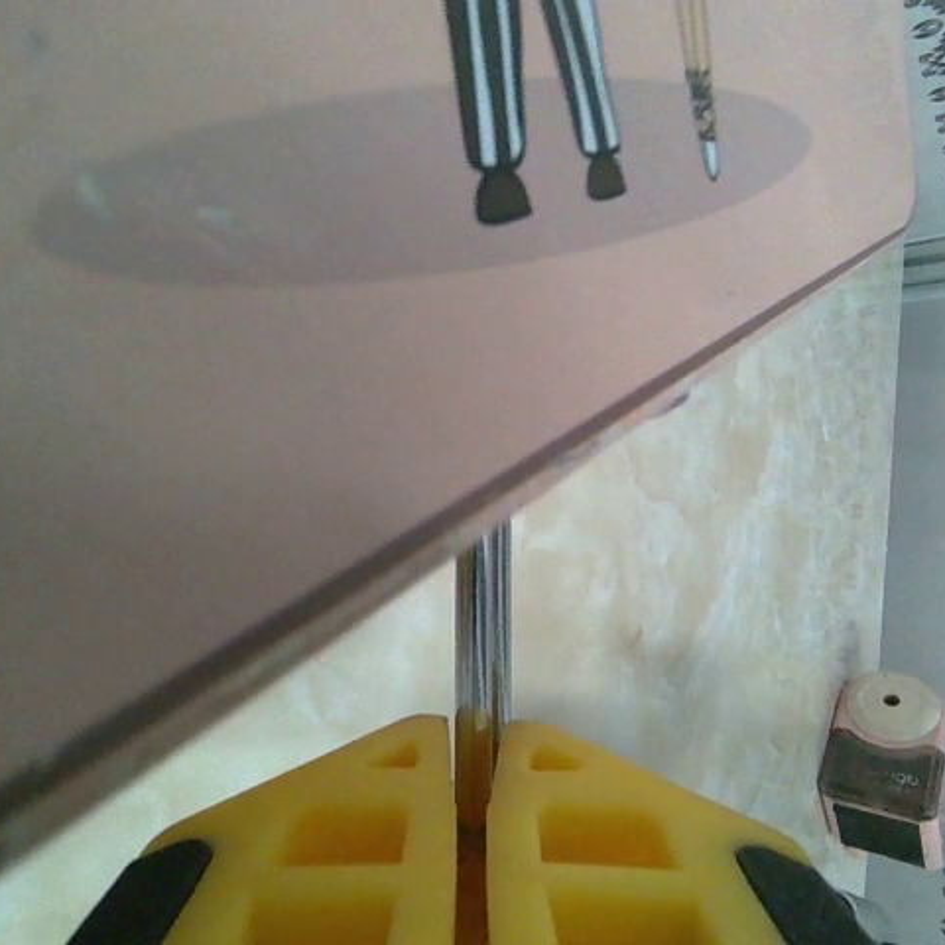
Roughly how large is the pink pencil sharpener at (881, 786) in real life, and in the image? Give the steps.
Actual size: about 9.9 cm
Edges: (877, 854), (889, 671)
Apparent size = sqrt((889 - 877)^2 + (854 - 671)^2) = 183 px
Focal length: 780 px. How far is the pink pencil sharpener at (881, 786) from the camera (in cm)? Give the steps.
Depth = focal length * actual size / apparent size = 780 * 9.9 / 183 = 42.2 cm
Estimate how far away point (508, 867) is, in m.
0.061
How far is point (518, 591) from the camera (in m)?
0.200
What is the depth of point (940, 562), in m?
0.599
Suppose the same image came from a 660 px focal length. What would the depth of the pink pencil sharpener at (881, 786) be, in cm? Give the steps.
Depth = focal length * actual size / apparent size = 660 * 9.9 / 183 = 35.7 cm
